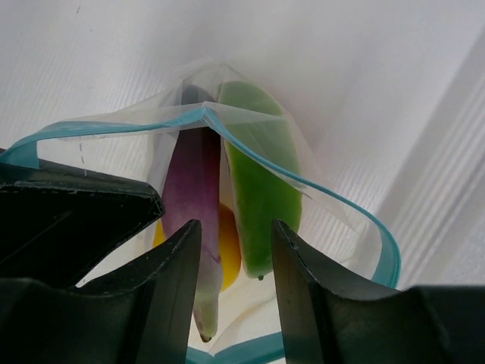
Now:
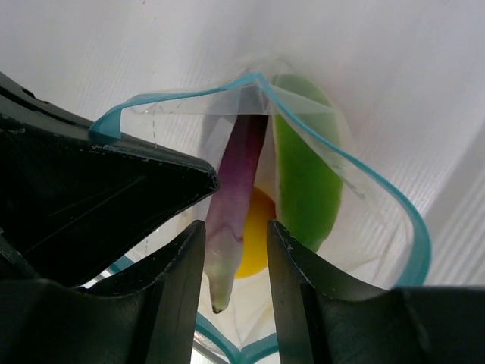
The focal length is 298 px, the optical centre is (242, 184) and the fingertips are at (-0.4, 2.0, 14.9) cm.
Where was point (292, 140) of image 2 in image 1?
[246, 160]
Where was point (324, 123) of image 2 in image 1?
[277, 135]
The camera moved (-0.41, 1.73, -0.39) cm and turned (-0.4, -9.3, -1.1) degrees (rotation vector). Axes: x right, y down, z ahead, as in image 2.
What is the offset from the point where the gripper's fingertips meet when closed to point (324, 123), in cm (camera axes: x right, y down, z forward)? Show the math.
Match in image 1: (277, 135)
Lens distortion: small
Without the rotation = (277, 135) rotated by (0.4, 9.3, 1.1) degrees = (329, 132)
Disparity in y = 132 - 123 = 9 px, too small to triangulate
Depth: about 24.4 cm
Right of the camera = (x - centre x) * depth / focal length = (324 - 242) * 24.4 / 298 = 6.7 cm
Down from the camera = (y - centre y) * depth / focal length = (123 - 184) * 24.4 / 298 = -5.0 cm
Offset = (right, down, depth) - fingertips = (6.7, -5.0, 24.4) - (-0.4, 2.0, 14.9) = (7.1, -7.0, 9.5) cm
Would the fingertips close on that exact spot? no
